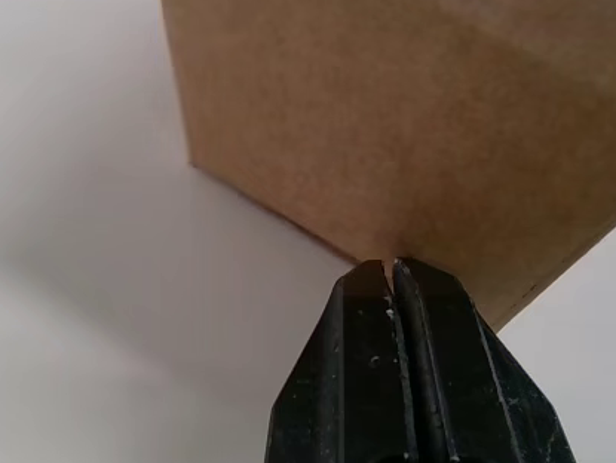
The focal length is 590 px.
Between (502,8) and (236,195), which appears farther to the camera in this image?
(236,195)

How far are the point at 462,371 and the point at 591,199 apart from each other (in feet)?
0.08

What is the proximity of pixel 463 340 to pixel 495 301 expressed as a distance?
2.6cm

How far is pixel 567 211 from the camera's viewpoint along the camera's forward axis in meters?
0.07

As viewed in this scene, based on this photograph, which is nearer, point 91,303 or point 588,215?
point 588,215

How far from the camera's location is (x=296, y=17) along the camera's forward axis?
0.07 m

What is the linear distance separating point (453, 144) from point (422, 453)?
0.04 meters

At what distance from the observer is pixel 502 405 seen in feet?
0.20

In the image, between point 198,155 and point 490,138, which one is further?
point 198,155

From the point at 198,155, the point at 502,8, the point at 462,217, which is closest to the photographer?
the point at 502,8

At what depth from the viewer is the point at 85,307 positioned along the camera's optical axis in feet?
0.35

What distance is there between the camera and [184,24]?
8.2 cm

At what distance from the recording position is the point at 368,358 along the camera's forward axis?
6.5 cm

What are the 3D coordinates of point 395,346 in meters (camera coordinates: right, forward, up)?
(0.010, 0.067, -0.013)

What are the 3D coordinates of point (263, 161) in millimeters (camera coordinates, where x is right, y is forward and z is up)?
(-7, 99, 12)

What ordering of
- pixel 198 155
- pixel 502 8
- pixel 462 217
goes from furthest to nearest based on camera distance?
1. pixel 198 155
2. pixel 462 217
3. pixel 502 8

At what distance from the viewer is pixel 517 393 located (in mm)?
62

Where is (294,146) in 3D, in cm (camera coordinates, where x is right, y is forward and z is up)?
(-0.2, 9.1, 1.3)

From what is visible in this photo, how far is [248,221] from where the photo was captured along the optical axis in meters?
0.12

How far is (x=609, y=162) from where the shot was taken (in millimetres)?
61

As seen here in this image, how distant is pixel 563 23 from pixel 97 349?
88mm

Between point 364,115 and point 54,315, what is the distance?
0.223 ft

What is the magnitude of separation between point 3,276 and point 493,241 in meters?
0.09
